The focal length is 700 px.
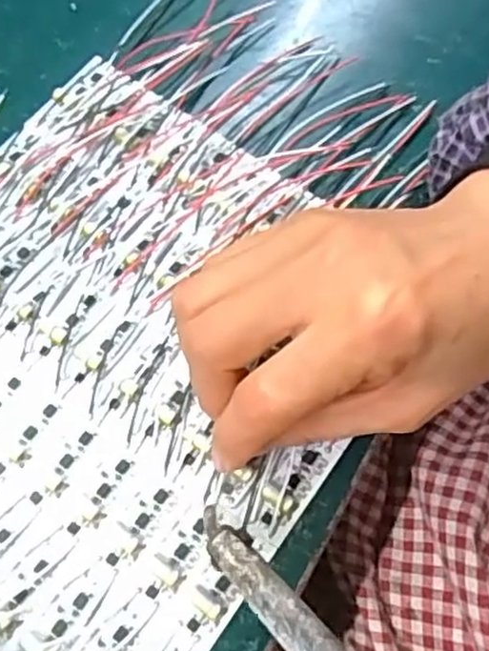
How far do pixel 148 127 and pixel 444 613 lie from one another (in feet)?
0.885

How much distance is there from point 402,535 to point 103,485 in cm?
18.1

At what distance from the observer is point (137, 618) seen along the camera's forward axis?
233 millimetres

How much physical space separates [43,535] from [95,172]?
0.159 metres

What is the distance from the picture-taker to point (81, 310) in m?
0.280

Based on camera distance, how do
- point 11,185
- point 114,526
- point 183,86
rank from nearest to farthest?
point 114,526, point 11,185, point 183,86

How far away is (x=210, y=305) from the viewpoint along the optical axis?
22.2 cm

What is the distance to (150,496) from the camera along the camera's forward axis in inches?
9.92

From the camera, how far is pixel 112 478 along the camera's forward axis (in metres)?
0.252

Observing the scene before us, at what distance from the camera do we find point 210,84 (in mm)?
338

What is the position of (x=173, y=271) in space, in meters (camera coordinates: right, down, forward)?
(-0.031, -0.022, 0.293)

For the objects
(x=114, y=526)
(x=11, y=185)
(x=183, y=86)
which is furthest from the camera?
(x=183, y=86)

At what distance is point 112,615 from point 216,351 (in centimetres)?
10.0

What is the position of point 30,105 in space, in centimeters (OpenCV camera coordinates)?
(-10.3, -10.5, 32.7)

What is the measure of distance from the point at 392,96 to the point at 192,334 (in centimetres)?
19.6

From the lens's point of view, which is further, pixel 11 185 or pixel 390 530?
pixel 390 530

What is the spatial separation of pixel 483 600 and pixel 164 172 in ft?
0.767

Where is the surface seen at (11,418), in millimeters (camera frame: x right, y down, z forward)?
(-90, 36, 256)

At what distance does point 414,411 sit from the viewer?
0.234 metres

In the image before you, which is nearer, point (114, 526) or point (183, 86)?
point (114, 526)

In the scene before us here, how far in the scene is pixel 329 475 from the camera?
0.268m

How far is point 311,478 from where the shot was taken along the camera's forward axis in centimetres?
26.6
